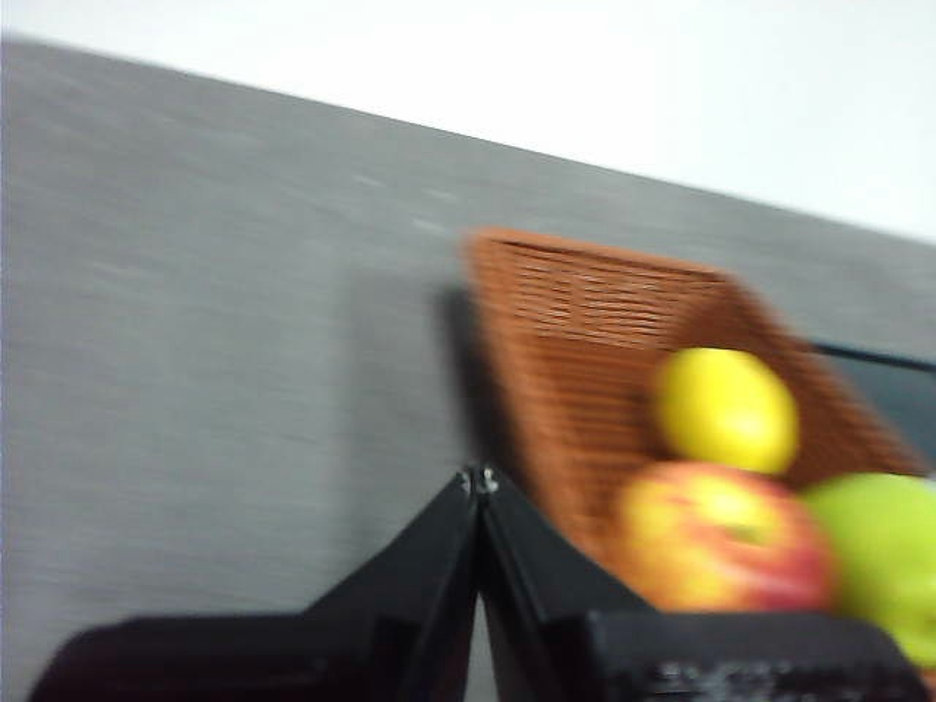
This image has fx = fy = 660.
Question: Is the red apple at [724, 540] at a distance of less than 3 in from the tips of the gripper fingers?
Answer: no

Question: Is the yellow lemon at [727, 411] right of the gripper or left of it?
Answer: right

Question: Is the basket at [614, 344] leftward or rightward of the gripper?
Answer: right

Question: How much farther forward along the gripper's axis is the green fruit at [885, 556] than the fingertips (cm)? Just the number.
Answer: 6.9

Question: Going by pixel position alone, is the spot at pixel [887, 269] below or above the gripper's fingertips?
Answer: above

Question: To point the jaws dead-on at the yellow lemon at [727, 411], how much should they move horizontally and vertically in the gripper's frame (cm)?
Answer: right: 11.2, down: 5.9

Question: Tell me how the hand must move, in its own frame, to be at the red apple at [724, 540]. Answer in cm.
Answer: right: 7.7, down: 5.6, forward: 6.0

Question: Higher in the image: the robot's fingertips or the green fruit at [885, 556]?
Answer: the robot's fingertips

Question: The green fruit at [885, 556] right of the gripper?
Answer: yes

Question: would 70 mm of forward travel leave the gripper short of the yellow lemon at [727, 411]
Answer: yes

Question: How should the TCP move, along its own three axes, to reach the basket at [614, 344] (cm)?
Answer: right: 8.8, down: 7.4, forward: 29.0

